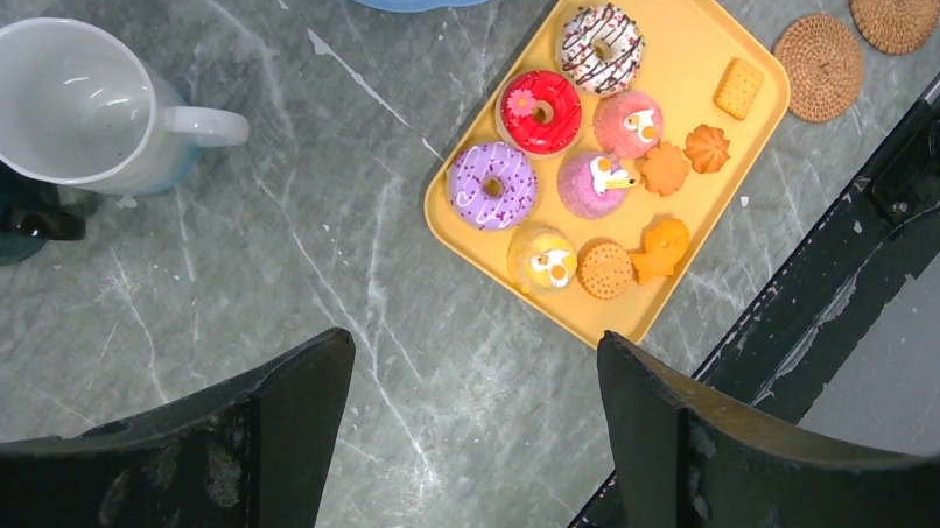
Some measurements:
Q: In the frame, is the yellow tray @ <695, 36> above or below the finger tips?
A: above
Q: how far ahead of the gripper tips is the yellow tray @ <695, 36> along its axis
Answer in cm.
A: around 36.5 cm
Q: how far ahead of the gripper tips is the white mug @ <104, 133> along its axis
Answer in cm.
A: around 21.0 cm
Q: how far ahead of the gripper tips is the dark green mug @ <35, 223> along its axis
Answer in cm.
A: around 12.1 cm
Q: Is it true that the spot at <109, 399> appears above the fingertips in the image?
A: no
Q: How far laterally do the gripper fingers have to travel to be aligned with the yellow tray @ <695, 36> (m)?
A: right by 0.181 m
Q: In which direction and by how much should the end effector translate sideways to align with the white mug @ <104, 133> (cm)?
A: left by 26.3 cm
